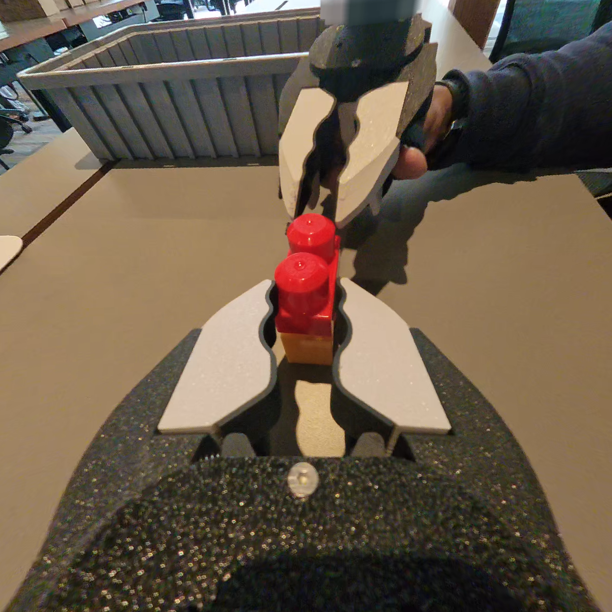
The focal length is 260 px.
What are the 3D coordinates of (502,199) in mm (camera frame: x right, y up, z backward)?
(203, 110, -265)

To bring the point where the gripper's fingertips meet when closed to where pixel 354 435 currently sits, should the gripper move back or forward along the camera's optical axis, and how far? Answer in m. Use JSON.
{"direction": "back", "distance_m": 0.070}

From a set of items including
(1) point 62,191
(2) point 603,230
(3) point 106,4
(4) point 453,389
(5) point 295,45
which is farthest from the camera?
(3) point 106,4

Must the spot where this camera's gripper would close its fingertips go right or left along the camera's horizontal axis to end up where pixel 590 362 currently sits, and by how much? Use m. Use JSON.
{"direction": "right", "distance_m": 0.185}

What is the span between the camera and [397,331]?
9.1cm

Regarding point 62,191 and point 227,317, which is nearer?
point 227,317

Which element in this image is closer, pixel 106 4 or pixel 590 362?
pixel 590 362

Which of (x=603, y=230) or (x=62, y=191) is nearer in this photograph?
(x=603, y=230)

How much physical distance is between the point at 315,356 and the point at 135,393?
0.113m

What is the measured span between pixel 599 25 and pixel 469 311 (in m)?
0.978

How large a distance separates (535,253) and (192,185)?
374mm

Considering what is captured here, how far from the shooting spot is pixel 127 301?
0.226 metres

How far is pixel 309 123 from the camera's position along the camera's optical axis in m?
0.159

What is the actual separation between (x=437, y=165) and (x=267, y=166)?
0.673ft

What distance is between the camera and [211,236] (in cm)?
26.8

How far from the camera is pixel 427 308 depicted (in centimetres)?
19.9

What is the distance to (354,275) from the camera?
223 millimetres

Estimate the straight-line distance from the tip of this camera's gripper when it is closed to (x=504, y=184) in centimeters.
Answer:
28.3

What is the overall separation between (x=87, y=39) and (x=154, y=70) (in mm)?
2190

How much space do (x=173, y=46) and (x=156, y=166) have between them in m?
0.274

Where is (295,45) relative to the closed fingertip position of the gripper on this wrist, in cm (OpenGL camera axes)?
(-1.8, 43.0, -29.3)

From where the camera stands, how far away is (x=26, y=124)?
2681mm

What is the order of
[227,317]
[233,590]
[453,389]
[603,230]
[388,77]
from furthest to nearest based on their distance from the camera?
1. [603,230]
2. [388,77]
3. [227,317]
4. [453,389]
5. [233,590]

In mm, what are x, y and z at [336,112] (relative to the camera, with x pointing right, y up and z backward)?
(19, 122, -161)

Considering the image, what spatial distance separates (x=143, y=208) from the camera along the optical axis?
12.07 inches

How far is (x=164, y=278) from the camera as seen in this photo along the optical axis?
239 mm

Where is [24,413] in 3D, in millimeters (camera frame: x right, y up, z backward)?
(-192, -74, -175)
